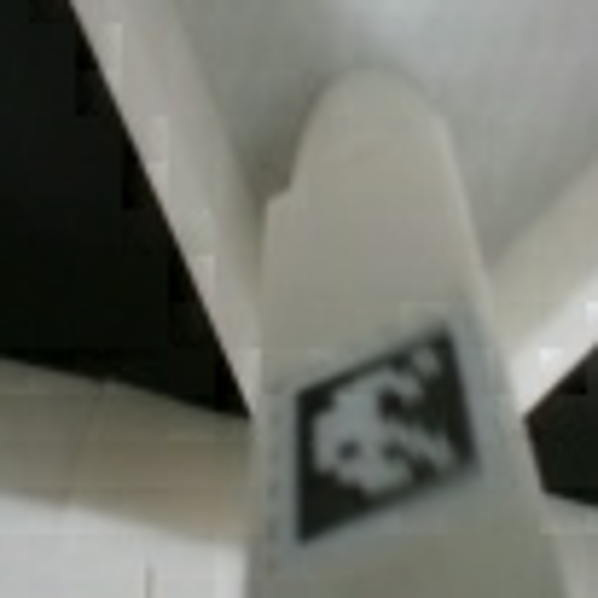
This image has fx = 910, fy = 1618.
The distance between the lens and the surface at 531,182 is 18.0 centimetres.
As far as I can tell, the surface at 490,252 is 18.3 centimetres from the camera.
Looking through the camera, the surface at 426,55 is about 17.5 centimetres away.
